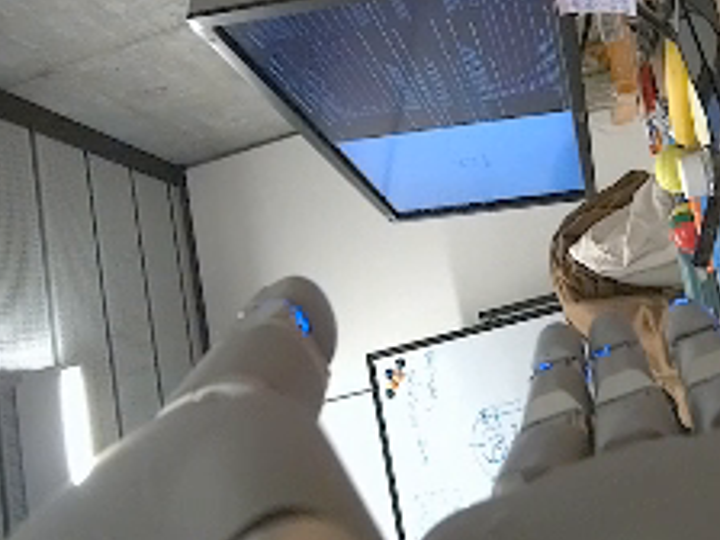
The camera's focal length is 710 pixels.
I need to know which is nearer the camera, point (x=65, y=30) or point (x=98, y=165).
Point (x=65, y=30).
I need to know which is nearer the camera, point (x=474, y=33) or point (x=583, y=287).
Point (x=474, y=33).
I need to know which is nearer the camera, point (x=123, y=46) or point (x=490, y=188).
Point (x=490, y=188).
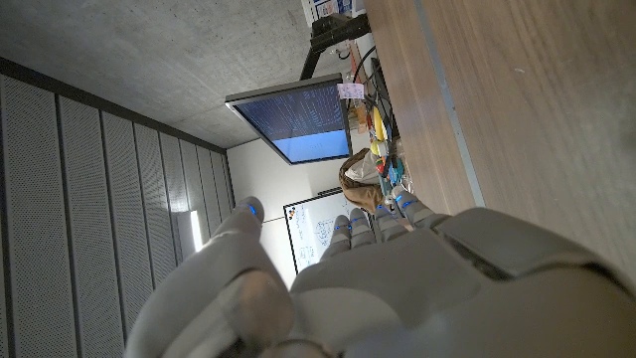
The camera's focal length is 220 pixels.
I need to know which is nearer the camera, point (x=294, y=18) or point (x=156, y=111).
Point (x=294, y=18).
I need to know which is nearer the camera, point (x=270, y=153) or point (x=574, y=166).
Point (x=574, y=166).
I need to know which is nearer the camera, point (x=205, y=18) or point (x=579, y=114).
Point (x=579, y=114).
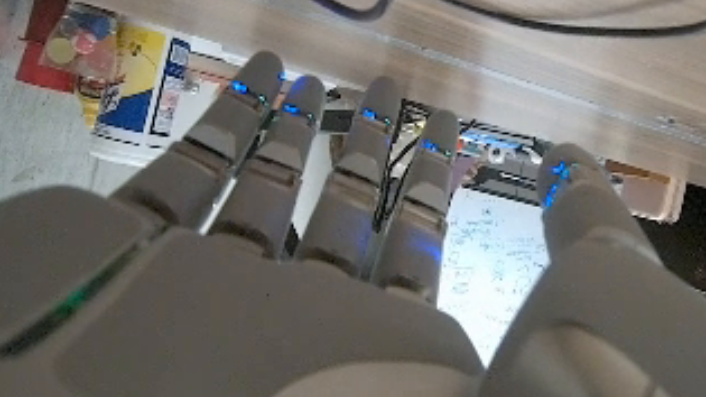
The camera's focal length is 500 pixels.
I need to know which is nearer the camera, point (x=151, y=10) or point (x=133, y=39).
Point (x=151, y=10).
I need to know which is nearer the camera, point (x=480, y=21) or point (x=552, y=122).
Point (x=480, y=21).
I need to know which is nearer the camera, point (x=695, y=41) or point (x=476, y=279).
Point (x=695, y=41).
